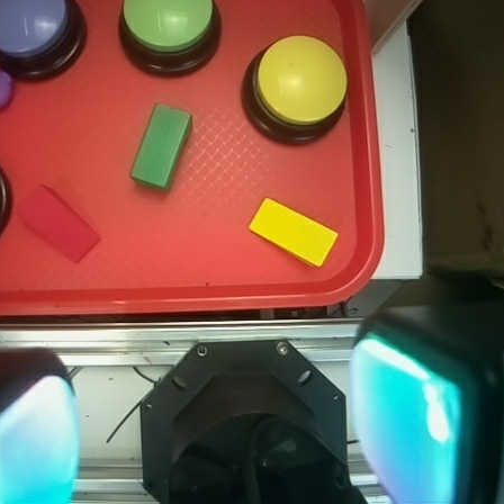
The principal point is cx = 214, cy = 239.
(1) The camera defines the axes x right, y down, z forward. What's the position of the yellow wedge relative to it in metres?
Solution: (0.063, -0.007, 0.296)
